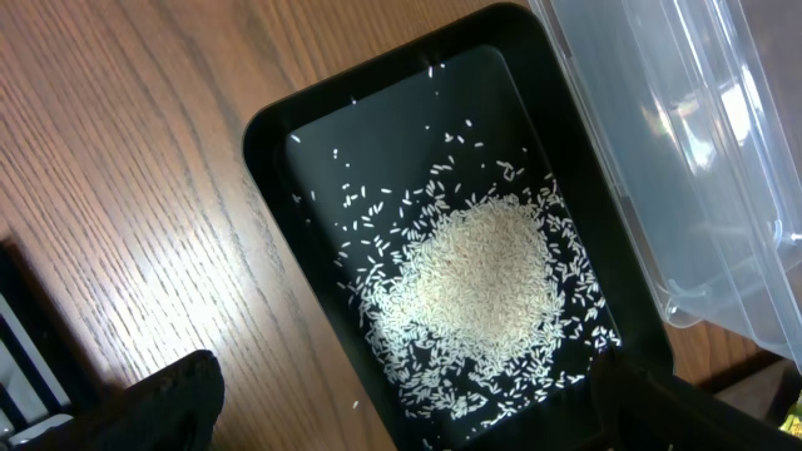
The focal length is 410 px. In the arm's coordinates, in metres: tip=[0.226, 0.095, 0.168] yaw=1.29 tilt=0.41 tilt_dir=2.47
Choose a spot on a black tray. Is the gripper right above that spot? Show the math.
Black tray: pixel (491, 45)
Where the gripper would land: (359, 258)
Offset right in the image: about 0.086 m
Offset up in the image: about 0.138 m
Image right, in the arm's axes = (cos(yaw), sin(yaw)) = (cos(1.29), sin(1.29)) = (0.277, 0.961)
Image up, in the arm's axes = (-sin(yaw), cos(yaw)) = (-0.961, 0.277)
Move = offset right * image right + offset up * image up = 0.086 * (0.277, 0.961) + 0.138 * (-0.961, 0.277) = (-0.109, 0.121) m
New position = tip + move = (0.226, 0.095) + (-0.109, 0.121) = (0.117, 0.216) m
Distance to move = sqrt((-0.109)^2 + 0.121^2) = 0.163 m
Lined up (within 0.02 m)? 0.163 >= 0.02, so no
